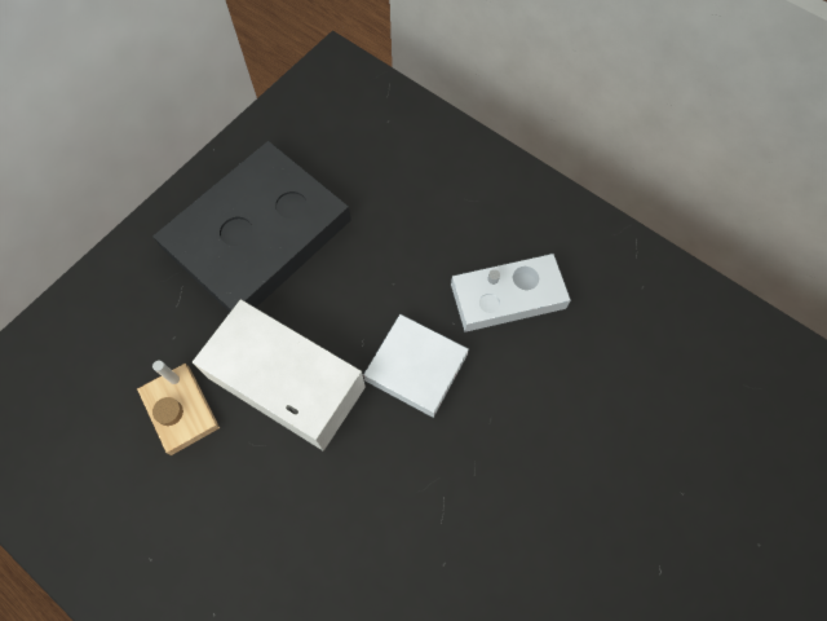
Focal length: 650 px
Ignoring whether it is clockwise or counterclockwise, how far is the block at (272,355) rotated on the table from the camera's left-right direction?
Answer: 31 degrees.
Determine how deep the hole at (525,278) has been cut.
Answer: 15 millimetres.
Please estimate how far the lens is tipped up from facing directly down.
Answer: 22 degrees.
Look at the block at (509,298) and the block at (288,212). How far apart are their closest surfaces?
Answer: 136 millimetres.
